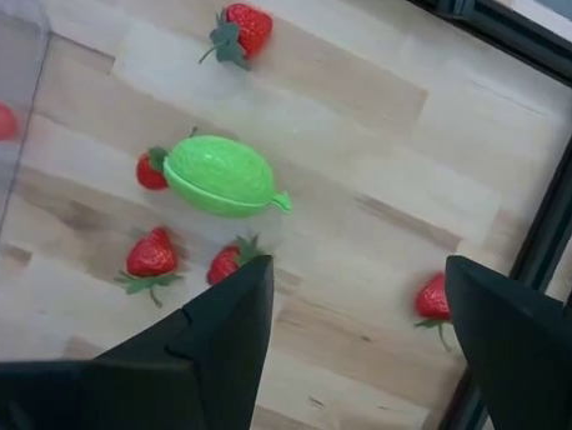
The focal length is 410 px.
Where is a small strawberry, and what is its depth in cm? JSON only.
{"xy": [242, 250], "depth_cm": 28.3}
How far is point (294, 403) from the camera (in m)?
0.304
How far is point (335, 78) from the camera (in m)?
0.292
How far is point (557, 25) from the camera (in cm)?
30.1
